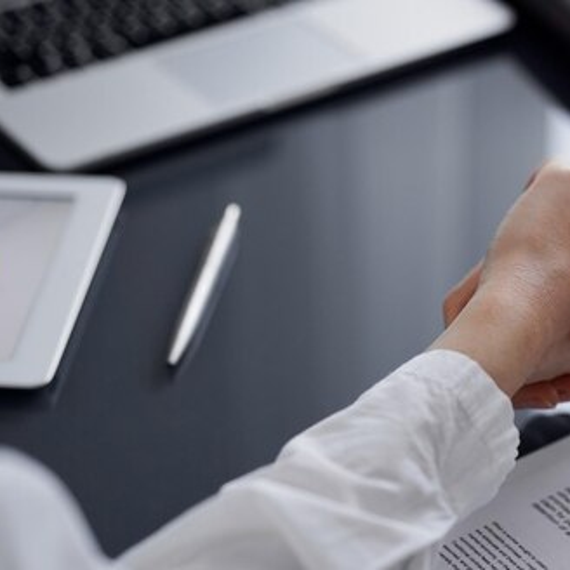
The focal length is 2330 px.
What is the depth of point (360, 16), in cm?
181.7
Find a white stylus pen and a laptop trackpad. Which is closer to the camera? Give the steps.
White stylus pen: pixel (205, 282), depth ≈ 154.1 cm
Laptop trackpad: pixel (259, 65), depth ≈ 174.8 cm
Compare the depths: 154.1 < 174.8
Closer to the camera: white stylus pen
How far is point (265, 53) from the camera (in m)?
1.763
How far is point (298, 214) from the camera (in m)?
1.625
